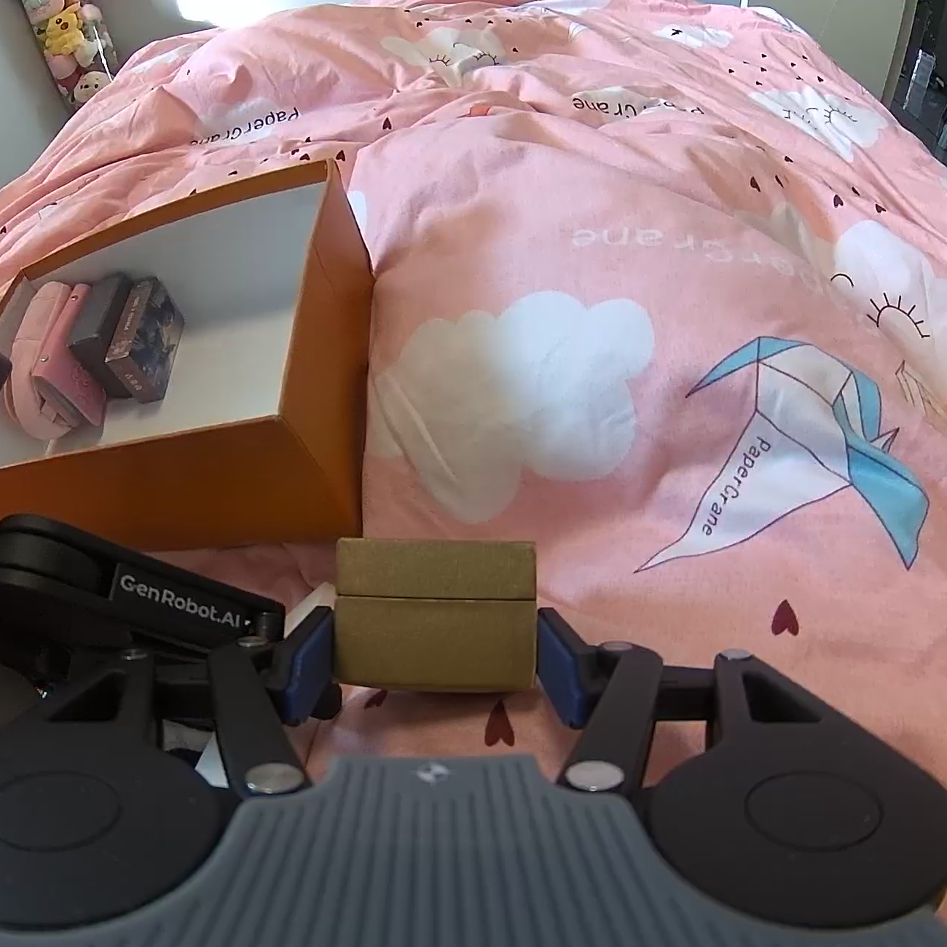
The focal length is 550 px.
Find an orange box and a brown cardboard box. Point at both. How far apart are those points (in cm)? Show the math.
Orange box: at (253, 445), depth ≈ 22.3 cm
Brown cardboard box: at (427, 616), depth ≈ 13.8 cm
Offset across the image ≈ 9.2 cm
Depth offset = 22.3 - 13.8 = 8.5 cm
Straight-line distance = √(offset across the image² + depth offset²) = √(9.2² + 8.5²) = 12.5 cm
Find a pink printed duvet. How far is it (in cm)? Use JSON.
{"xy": [698, 333], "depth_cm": 19.7}
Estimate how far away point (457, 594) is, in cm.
14.0
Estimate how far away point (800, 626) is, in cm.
14.6
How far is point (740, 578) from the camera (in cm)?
17.3
